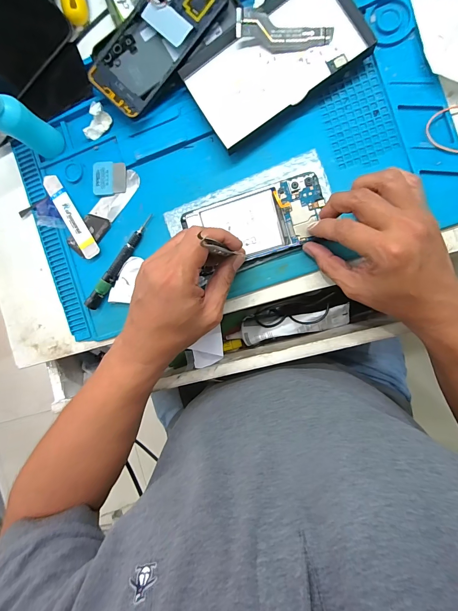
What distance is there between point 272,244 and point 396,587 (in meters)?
0.28

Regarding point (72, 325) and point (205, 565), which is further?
point (72, 325)

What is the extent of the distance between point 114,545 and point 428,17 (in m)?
0.58

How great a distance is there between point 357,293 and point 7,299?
0.42 meters

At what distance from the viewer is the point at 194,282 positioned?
0.26m

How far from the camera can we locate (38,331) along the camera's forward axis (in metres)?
0.39

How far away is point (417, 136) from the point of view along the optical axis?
31.0 centimetres

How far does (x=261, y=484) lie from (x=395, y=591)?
104 mm

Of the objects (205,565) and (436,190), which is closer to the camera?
(205,565)

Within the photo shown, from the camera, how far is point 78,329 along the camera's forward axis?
37.9 cm

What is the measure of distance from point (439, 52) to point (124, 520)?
538 millimetres

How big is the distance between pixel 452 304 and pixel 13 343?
1.642 ft

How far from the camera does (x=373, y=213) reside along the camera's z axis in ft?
0.83

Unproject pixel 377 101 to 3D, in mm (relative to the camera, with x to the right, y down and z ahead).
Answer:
(157, -216, 319)

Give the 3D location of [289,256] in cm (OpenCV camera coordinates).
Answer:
(6.8, -5.5, 33.6)

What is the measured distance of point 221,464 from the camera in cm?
27.5

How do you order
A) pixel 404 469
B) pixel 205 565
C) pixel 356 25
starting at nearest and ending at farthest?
pixel 205 565 → pixel 404 469 → pixel 356 25

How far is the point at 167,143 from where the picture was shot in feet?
1.14

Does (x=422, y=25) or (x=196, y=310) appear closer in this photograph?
(x=196, y=310)

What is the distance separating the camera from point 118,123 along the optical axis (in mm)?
355

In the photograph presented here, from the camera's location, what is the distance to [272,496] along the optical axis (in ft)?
0.77

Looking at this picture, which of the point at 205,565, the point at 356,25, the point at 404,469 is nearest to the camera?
the point at 205,565

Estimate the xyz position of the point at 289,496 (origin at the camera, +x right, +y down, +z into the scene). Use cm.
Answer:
(4.7, 14.9, 23.5)
